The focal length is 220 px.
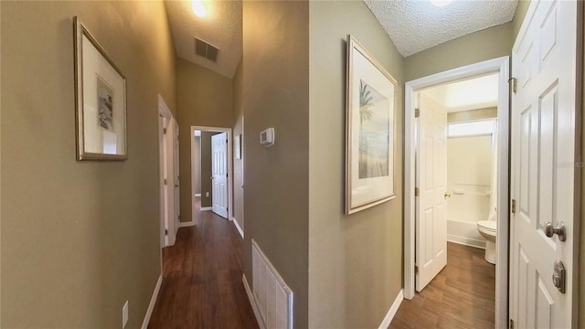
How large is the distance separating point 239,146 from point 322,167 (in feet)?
10.3

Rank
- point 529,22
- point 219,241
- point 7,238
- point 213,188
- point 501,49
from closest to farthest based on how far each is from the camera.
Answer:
point 7,238 → point 529,22 → point 501,49 → point 219,241 → point 213,188

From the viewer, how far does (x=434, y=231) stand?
2.35 m

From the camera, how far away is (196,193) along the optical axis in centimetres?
780

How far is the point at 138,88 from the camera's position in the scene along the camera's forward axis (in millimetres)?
1674

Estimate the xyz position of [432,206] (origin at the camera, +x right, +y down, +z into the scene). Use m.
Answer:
(1.48, 0.45, 2.30)

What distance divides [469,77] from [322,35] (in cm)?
141

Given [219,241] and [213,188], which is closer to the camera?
[219,241]

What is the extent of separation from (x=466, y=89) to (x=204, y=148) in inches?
227

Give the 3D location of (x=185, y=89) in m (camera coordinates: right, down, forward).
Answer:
(-2.09, -1.47, 4.23)

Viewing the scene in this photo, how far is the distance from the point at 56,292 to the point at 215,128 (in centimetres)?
404

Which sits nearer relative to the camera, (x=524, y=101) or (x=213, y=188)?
(x=524, y=101)

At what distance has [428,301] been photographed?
6.60 ft

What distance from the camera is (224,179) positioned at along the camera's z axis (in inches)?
193

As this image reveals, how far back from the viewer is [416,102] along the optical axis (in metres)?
2.04

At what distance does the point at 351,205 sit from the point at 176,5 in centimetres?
321

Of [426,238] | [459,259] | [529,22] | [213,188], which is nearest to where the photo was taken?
[529,22]

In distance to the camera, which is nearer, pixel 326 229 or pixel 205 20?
pixel 326 229

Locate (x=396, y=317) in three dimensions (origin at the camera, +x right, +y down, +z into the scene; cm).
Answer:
(87, 128, 181)

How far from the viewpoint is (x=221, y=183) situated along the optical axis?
16.5 ft

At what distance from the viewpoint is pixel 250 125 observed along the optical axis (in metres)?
1.90

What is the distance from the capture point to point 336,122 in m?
1.13

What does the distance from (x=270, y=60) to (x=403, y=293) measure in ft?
7.63
